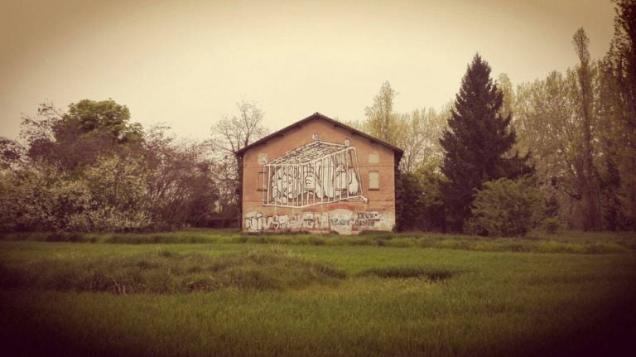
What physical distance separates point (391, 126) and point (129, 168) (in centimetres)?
2829

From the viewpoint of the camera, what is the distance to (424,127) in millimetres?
48750

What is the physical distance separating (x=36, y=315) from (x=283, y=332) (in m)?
4.22

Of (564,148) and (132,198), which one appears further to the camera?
(564,148)

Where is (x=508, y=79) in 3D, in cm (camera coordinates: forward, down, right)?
(4153, -1048, 2021)

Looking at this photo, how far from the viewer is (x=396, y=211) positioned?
34.7 m

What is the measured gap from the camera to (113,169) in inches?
1219

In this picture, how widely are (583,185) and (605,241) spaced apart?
18.5m

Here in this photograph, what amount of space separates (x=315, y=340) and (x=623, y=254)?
59.6 ft

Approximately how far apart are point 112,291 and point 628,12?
11771 millimetres

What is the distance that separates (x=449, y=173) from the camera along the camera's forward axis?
116ft

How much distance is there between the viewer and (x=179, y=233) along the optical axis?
2716 centimetres

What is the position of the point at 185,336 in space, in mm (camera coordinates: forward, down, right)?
(5383, 2180, -1832)

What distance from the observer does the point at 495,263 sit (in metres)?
13.6

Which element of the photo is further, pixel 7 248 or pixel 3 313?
pixel 7 248

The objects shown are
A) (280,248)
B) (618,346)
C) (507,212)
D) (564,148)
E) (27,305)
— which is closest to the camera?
(618,346)

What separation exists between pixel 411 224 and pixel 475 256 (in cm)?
2054

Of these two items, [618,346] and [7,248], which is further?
[7,248]

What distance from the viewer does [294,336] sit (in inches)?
213

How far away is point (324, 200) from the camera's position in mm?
31844

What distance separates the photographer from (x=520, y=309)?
22.7ft

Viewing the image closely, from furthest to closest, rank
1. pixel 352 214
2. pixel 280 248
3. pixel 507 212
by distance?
1. pixel 352 214
2. pixel 507 212
3. pixel 280 248

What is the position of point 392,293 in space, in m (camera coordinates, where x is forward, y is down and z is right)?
(8.42, 2.48, 1.60)
